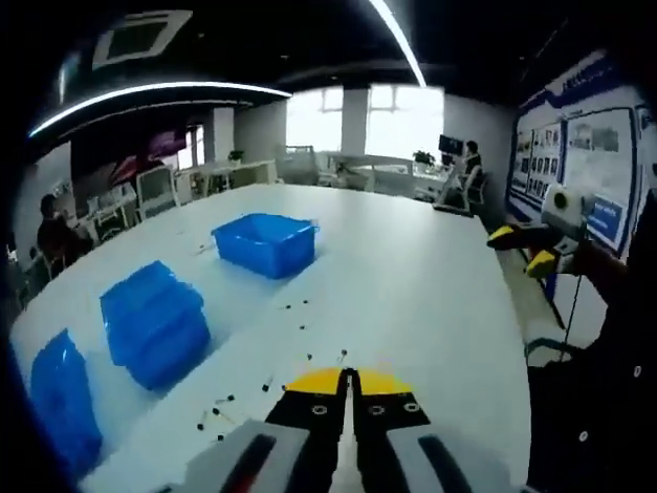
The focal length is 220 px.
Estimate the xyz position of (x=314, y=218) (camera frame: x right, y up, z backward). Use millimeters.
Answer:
(-36, 72, -573)

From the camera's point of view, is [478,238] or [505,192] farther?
[505,192]

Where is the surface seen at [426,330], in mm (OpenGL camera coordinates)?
(111, -94, -218)

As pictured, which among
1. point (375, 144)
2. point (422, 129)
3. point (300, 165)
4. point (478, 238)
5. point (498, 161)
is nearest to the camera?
point (478, 238)

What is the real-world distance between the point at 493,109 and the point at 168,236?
4.936 meters

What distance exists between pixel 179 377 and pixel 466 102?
4.930 metres

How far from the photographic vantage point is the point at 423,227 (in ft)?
1.773

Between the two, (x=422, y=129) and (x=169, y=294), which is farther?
(x=422, y=129)

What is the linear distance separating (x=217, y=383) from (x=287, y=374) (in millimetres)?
70

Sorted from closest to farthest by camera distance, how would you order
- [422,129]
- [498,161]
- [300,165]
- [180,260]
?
1. [180,260]
2. [300,165]
3. [498,161]
4. [422,129]

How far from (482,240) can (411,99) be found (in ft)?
14.790

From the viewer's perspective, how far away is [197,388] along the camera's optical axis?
0.146m

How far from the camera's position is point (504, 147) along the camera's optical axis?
287.7 cm

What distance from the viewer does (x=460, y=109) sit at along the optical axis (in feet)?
10.151

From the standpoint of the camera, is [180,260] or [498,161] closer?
[180,260]

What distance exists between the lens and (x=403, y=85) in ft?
11.397

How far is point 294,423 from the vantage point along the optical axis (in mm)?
59

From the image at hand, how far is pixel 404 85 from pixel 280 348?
502.0 cm

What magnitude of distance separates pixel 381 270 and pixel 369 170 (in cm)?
199.3

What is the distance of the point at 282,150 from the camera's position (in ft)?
6.988

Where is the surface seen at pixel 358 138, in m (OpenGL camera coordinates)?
(0.613, 2.329, -4.327)

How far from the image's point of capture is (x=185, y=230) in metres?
0.532

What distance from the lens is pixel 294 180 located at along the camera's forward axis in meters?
2.109
